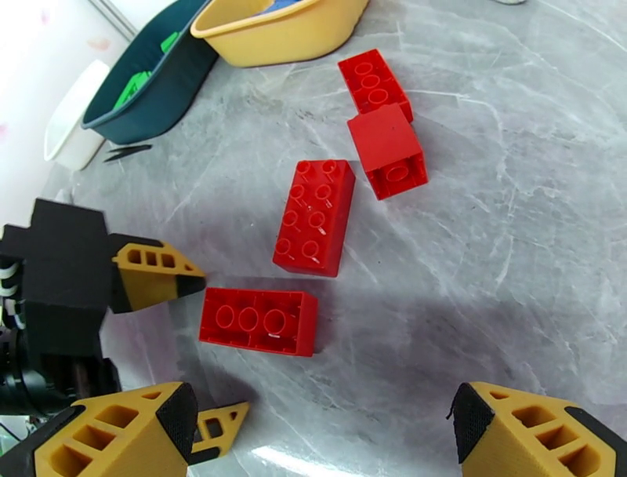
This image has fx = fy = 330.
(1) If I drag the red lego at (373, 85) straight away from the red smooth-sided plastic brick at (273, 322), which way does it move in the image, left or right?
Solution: right
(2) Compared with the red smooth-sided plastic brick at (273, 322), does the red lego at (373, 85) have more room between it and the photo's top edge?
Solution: no
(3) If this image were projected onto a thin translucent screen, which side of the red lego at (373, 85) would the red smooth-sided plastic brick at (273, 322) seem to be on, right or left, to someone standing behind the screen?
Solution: right
